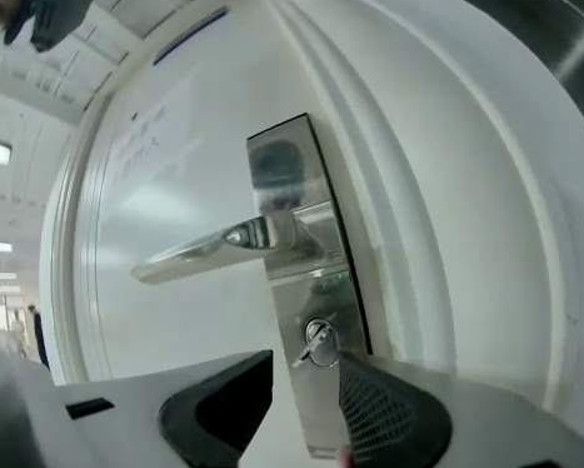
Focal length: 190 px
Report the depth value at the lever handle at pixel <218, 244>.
0.095 m
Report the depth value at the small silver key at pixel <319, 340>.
0.122 m
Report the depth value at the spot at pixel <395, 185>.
0.105 m
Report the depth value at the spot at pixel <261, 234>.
0.092 m
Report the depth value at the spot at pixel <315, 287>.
0.130 m
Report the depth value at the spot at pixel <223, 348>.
0.158 m
